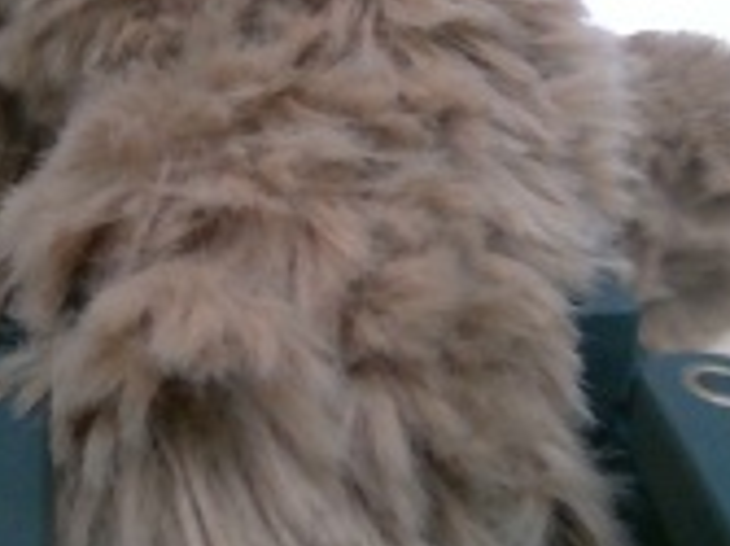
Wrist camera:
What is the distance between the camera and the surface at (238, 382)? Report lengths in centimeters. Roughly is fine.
Looks like 7 centimeters.
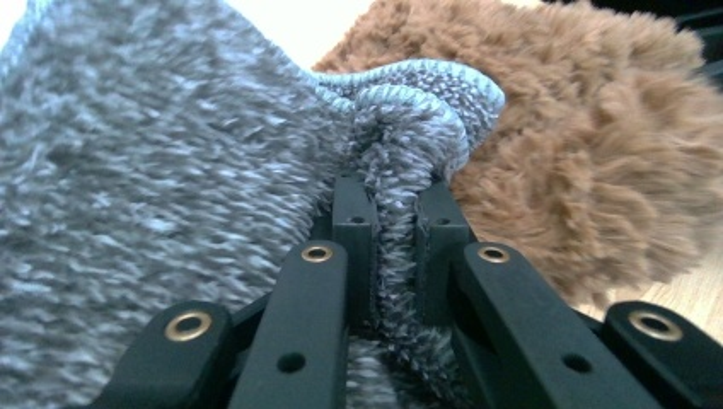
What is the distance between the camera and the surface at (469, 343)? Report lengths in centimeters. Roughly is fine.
Looks like 7 centimeters.
